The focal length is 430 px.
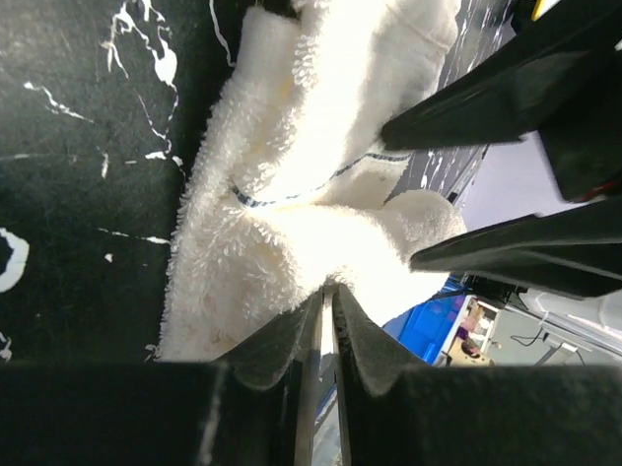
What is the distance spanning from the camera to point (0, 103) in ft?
0.21

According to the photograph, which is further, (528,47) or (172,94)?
(528,47)

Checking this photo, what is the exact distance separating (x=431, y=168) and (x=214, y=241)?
0.33m

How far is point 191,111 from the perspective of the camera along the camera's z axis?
0.10 metres

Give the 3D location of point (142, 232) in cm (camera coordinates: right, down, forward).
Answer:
(-4.0, 0.0, 10.2)

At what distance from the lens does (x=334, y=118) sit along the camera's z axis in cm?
12.8

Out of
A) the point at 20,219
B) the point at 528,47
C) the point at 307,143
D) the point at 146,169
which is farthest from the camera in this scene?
the point at 528,47

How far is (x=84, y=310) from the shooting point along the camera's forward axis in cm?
9.6

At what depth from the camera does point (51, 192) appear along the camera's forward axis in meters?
0.08

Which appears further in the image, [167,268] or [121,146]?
[167,268]

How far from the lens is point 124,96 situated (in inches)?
3.24

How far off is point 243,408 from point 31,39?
0.203ft

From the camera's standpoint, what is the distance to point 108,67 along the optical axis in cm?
7.7

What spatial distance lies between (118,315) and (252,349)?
0.133 ft

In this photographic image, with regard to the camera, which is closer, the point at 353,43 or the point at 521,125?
the point at 353,43

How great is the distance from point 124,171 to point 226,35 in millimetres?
39

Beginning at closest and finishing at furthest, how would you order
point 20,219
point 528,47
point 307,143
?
point 20,219 < point 307,143 < point 528,47

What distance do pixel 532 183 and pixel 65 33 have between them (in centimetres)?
82.9

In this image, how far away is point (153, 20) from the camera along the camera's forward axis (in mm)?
81

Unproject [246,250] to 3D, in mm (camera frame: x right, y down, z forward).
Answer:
(-17, 5, 112)

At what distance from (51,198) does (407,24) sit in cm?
12.9

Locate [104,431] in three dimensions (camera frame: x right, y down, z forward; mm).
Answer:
(-15, 14, 31)

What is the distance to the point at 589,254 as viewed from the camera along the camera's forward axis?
146 millimetres
